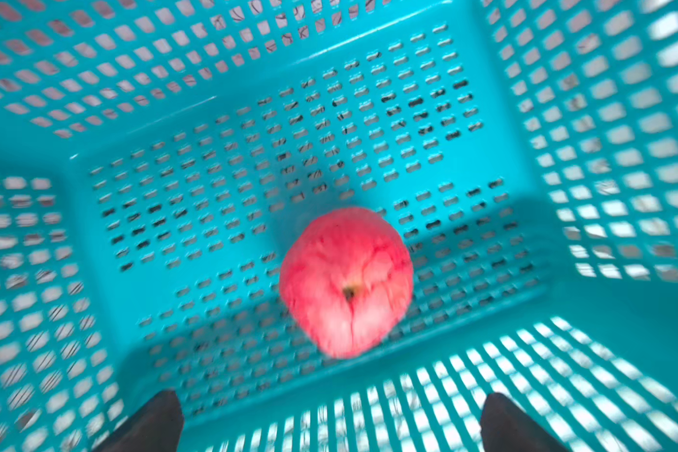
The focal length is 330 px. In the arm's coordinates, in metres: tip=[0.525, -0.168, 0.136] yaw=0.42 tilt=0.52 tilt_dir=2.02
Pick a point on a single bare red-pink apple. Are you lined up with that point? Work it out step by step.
Single bare red-pink apple: at (346, 282)
Where the gripper would land: (335, 349)
Gap right in the image ≈ 0.005 m
Gap up in the image ≈ 0.029 m
Image right, in the arm's axes = (cos(yaw), sin(yaw)) = (cos(0.42), sin(0.42)) = (0.913, 0.408)
Image up, in the arm's axes = (-sin(yaw), cos(yaw)) = (-0.408, 0.913)
Move = gap right × image right + gap up × image up = 0.005 × (0.913, 0.408) + 0.029 × (-0.408, 0.913) = (-0.007, 0.029) m
Goal = tip + move = (0.525, -0.168) + (-0.007, 0.029) = (0.518, -0.139) m
Length of the move = √((-0.007)² + 0.029²) = 0.030 m
Lined up (within 0.02 m)? 0.030 ≥ 0.02, so no
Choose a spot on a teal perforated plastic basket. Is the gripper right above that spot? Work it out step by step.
Teal perforated plastic basket: at (612, 141)
Where the gripper would land: (335, 349)
Gap right in the image ≈ 0.130 m
Gap up in the image ≈ 0.090 m
Image right, in the arm's axes = (cos(yaw), sin(yaw)) = (cos(0.42), sin(0.42)) = (0.913, 0.408)
Image up, in the arm's axes = (-sin(yaw), cos(yaw)) = (-0.408, 0.913)
Move = gap right × image right + gap up × image up = 0.130 × (0.913, 0.408) + 0.090 × (-0.408, 0.913) = (0.082, 0.135) m
Goal = tip + move = (0.525, -0.168) + (0.082, 0.135) = (0.607, -0.033) m
Length of the move = √(0.082² + 0.135²) = 0.158 m
Lined up (within 0.02 m)? 0.158 ≥ 0.02, so no
